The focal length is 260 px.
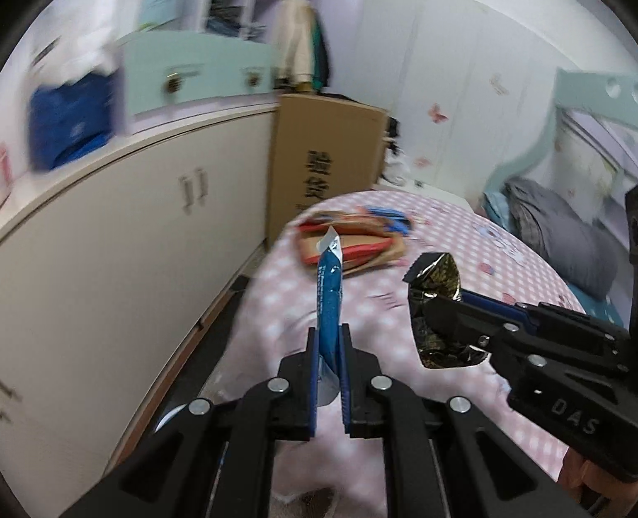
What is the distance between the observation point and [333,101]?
0.86 meters

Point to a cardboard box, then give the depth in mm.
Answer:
(324, 155), 1007 mm

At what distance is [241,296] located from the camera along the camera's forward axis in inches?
44.87

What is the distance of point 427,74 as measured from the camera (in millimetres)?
1182

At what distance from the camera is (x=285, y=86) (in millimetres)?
1103

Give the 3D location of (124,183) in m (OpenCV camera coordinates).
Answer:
(-0.428, -0.171, 0.422)

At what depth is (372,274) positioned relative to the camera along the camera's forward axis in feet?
0.91

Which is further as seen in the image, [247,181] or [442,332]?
[247,181]

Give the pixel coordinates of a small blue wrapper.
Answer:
[386,215]

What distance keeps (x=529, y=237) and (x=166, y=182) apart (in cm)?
150.1

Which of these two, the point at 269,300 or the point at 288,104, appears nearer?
the point at 269,300

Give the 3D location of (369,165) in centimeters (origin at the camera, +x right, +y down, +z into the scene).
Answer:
(20.7, -38.7, 99.3)

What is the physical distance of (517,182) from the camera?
124.4 cm

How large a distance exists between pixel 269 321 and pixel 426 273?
13.6cm

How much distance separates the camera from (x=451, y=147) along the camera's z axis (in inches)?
55.54

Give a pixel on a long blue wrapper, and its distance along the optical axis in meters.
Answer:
(330,291), 0.131 meters

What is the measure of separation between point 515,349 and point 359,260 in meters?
0.19

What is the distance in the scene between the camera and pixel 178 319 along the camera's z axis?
77.2 centimetres

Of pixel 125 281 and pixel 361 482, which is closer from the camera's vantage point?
pixel 361 482

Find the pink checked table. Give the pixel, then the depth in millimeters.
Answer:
(510,258), 368 millimeters

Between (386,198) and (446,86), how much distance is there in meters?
1.40
